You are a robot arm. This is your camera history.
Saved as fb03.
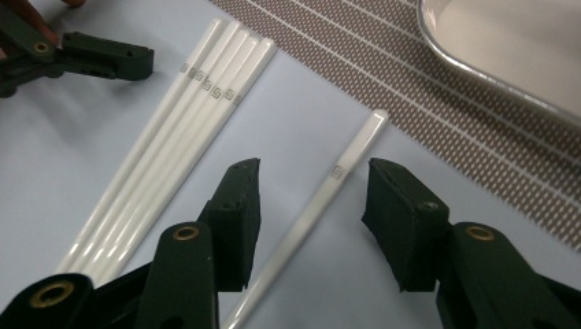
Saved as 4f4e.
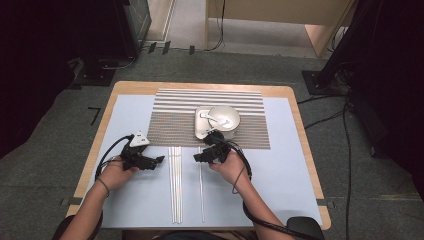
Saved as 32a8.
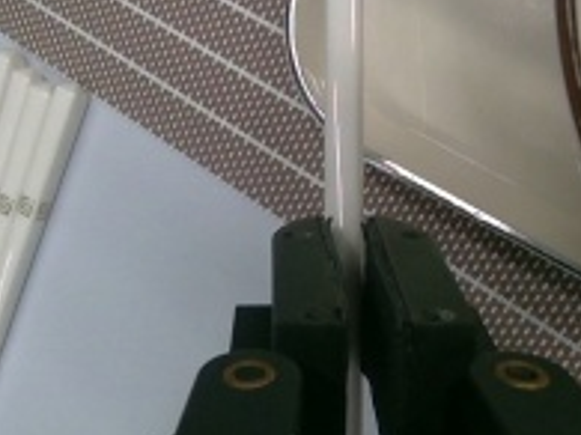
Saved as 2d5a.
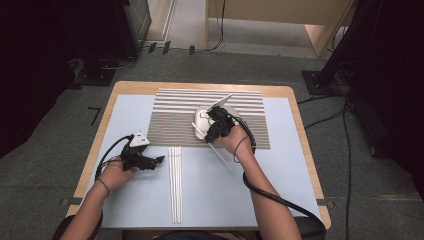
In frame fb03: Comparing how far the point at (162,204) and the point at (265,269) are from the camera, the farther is the point at (162,204).
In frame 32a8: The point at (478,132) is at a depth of 13.5 cm.
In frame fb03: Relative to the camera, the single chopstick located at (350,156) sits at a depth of 12.7 cm.
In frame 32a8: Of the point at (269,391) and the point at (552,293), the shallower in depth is the point at (269,391).
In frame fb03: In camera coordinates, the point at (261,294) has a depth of 12.5 cm.
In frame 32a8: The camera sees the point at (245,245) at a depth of 15.8 cm.
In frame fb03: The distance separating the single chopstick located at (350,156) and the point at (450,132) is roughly 4.0 cm.
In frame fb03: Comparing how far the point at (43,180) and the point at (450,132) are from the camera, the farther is the point at (43,180).
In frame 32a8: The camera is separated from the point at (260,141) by 15.5 cm.
